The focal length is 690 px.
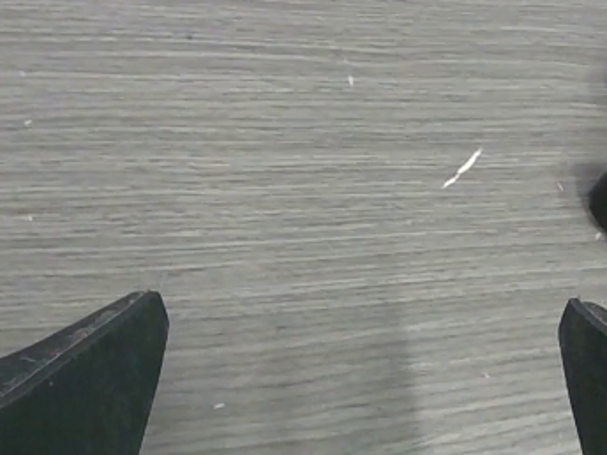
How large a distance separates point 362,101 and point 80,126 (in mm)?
103

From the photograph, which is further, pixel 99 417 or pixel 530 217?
pixel 530 217

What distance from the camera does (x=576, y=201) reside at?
270 millimetres

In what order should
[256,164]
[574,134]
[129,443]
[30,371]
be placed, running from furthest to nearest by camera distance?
[574,134] > [256,164] > [129,443] > [30,371]

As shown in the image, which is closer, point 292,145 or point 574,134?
point 292,145

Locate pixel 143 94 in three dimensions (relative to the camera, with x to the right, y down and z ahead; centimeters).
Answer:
(-5.7, -4.8, 25.4)

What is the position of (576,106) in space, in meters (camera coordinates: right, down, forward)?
(0.117, -0.052, 0.287)

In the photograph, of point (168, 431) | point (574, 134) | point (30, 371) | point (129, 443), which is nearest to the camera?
point (30, 371)

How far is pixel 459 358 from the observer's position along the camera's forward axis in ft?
0.782

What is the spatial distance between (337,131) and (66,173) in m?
0.097

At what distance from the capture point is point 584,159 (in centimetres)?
27.8

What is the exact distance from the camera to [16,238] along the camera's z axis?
0.229 m

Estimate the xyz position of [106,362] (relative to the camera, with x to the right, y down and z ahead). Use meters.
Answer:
(-0.033, 0.023, 0.121)

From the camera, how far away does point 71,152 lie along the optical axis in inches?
9.52

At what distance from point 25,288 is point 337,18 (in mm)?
155

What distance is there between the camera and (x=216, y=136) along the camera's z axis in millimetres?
253

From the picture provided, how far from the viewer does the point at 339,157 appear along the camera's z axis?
0.259 metres

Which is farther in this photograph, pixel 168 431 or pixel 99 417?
pixel 168 431

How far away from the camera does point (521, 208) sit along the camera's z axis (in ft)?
0.867

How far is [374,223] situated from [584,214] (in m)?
0.088

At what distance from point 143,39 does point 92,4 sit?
2.3 cm

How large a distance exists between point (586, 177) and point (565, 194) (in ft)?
0.046

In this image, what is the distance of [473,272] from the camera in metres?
0.251
